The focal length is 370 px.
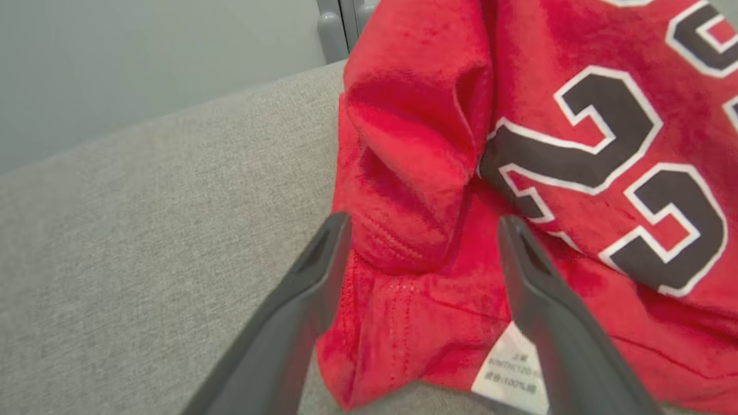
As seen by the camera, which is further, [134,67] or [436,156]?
[134,67]

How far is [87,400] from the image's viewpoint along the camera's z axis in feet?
0.483

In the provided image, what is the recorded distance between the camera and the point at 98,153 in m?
0.248

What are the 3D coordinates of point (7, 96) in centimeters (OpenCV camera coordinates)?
(-46.2, -14.2, 50.1)

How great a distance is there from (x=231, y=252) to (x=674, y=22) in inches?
7.59

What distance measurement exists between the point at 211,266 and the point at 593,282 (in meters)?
0.161

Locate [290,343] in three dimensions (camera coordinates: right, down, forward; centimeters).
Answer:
(-1.5, 2.6, 7.0)

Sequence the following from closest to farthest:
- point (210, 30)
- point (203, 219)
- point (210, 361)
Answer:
point (210, 361) → point (203, 219) → point (210, 30)

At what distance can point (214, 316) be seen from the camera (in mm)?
160

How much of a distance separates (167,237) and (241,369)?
0.480ft

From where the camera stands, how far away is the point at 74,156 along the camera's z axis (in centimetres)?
24.9

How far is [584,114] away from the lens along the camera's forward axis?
122 mm

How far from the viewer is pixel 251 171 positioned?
21.1 centimetres

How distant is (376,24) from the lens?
12.8 centimetres

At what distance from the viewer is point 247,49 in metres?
0.569

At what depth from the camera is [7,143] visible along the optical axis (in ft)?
1.779

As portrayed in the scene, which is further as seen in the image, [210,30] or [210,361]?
[210,30]

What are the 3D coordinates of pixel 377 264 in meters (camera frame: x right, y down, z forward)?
(0.004, 0.022, 0.146)

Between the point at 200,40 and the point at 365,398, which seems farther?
the point at 200,40

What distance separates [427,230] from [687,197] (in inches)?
3.74

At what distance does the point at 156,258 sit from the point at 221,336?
0.056 meters

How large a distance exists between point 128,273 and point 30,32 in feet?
1.539

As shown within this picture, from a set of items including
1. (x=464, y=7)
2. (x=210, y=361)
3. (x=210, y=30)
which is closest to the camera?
(x=464, y=7)
